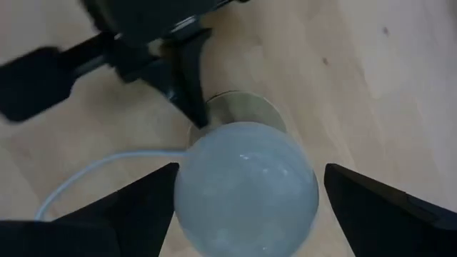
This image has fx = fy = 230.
Fingertips to the lightbulb at column 245, row 181: how far? Give it in mm. Roughly is fine. Just the number. Answer: 19
